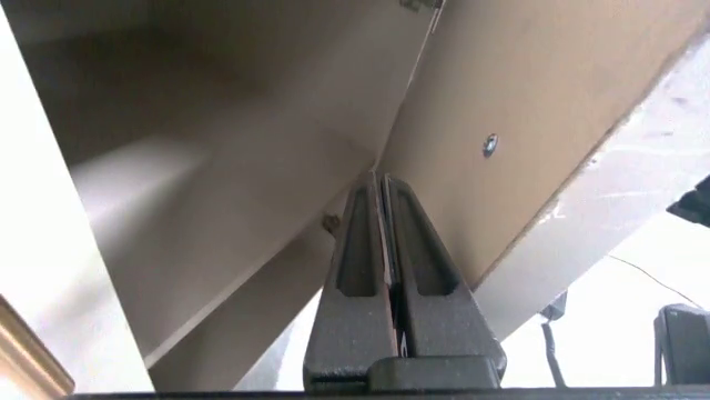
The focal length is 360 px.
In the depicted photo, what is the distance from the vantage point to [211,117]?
0.474 m

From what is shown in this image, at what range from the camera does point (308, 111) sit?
0.546 metres

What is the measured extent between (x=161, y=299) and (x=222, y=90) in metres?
0.347

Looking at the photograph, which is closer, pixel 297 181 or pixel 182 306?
pixel 182 306

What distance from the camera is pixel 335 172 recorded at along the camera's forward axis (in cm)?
46.7

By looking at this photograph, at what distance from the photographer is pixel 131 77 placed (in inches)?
19.08

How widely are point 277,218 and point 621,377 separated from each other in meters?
0.969

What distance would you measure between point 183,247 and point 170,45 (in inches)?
16.63

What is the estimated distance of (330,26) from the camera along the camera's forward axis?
463mm

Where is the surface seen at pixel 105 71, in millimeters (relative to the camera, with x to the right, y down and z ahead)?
(-332, -179, 477)

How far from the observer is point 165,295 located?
28.7cm

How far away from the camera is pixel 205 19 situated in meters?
0.552

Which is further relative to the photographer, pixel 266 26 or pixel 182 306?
pixel 266 26

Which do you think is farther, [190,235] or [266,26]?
[266,26]

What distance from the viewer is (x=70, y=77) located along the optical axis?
17.62 inches

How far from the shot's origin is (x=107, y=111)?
421 mm

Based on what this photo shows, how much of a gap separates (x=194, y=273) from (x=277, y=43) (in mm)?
357

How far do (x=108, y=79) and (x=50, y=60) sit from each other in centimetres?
7.3

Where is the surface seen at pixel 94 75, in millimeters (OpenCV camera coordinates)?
(-338, -170, 464)

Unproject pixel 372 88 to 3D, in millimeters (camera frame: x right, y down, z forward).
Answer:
(23, -156, 480)

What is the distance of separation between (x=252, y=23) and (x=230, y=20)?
4.3cm
